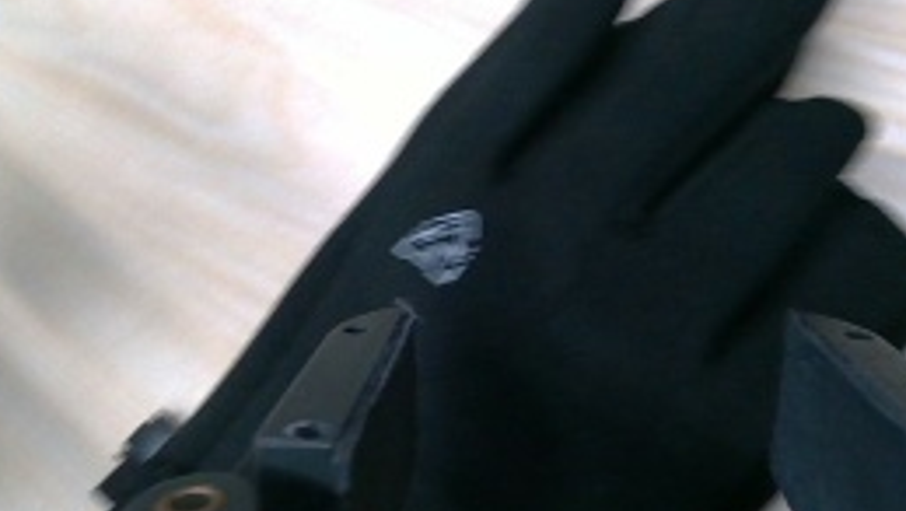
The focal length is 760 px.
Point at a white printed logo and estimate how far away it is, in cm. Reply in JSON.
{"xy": [435, 246], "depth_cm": 15.9}
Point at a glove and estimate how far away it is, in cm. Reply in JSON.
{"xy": [599, 222], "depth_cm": 15.2}
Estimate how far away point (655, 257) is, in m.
0.147
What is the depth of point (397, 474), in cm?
8.7
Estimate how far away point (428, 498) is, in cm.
13.3
